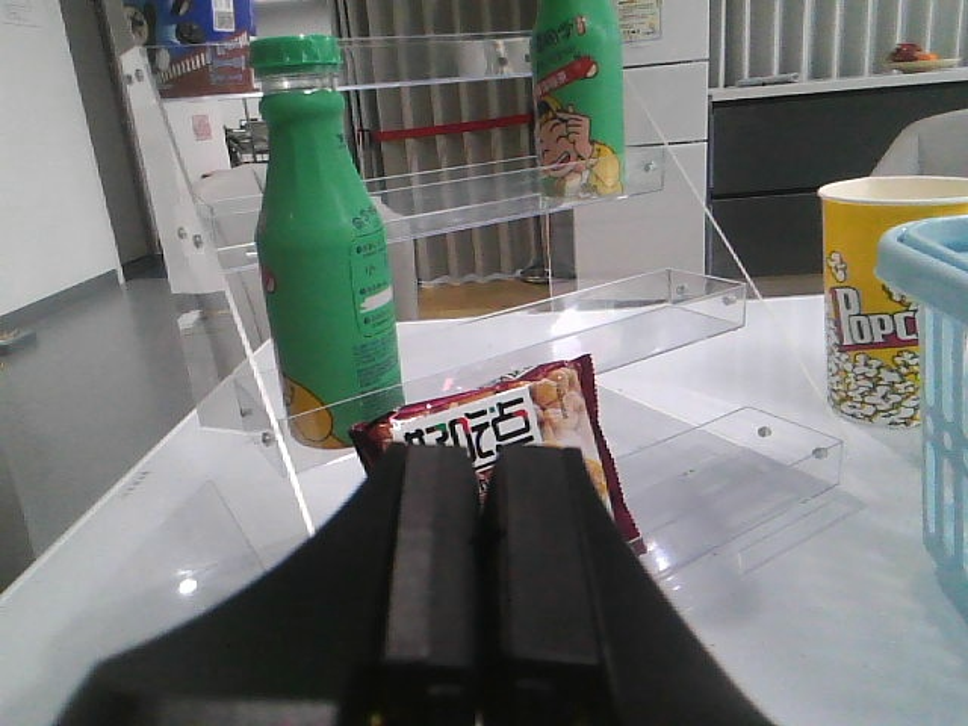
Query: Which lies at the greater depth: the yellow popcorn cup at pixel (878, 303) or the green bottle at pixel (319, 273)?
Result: Probably the yellow popcorn cup.
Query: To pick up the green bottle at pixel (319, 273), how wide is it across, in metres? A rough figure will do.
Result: 0.07 m wide.
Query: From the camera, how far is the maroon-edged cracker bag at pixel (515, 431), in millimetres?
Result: Somewhere near 386 mm.
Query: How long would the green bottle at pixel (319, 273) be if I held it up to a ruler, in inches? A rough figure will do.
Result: Probably 8 in.
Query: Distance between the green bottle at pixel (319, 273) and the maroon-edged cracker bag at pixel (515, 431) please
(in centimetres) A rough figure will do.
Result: Around 13 cm.
